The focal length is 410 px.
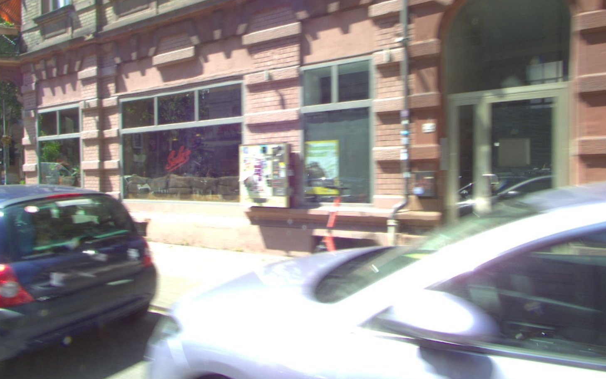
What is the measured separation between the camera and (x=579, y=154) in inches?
194

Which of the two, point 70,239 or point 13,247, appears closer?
point 13,247

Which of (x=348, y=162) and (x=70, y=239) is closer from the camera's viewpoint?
(x=70, y=239)

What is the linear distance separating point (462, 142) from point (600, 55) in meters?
1.74

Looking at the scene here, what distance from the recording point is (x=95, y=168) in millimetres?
9449

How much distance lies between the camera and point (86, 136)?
9425 mm

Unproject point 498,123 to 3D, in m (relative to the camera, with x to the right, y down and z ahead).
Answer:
(6.43, -2.11, 13.88)

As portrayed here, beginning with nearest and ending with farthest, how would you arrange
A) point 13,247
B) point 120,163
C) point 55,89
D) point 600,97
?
point 13,247 → point 600,97 → point 120,163 → point 55,89

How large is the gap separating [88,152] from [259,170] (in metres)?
5.13

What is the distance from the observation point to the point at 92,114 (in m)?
9.45

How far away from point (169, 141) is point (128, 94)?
725 cm

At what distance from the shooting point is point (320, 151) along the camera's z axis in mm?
6699

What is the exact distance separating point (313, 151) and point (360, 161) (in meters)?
0.88

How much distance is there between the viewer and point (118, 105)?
30.6ft

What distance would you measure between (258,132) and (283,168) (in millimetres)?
808

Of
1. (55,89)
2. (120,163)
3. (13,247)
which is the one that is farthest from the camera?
(55,89)

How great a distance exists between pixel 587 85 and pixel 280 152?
426 centimetres

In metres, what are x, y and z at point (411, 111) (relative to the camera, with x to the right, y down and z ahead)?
(1.52, -1.05, 5.85)

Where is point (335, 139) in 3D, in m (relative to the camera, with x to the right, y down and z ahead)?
(0.52, -0.78, 6.66)

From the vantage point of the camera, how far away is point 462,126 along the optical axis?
5840 millimetres

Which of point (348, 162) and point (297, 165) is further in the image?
point (297, 165)

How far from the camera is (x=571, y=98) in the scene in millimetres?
4996

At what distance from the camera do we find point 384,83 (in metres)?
5.99
